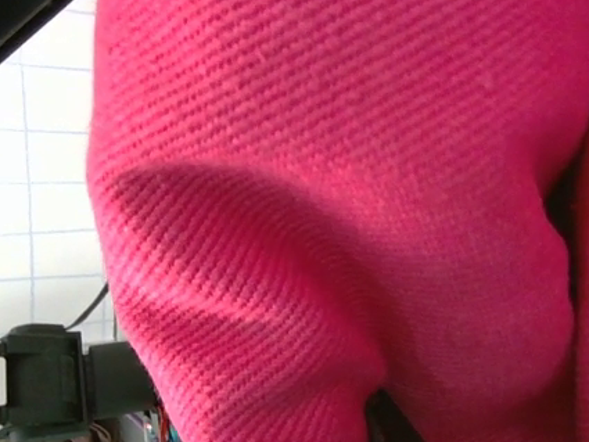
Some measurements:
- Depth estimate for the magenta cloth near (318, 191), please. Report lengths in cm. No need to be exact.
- 7 centimeters
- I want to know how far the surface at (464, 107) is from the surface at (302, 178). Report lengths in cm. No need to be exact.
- 2 centimeters
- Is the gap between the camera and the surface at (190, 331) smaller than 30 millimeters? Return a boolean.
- false
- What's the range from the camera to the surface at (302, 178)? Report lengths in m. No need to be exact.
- 0.07 meters
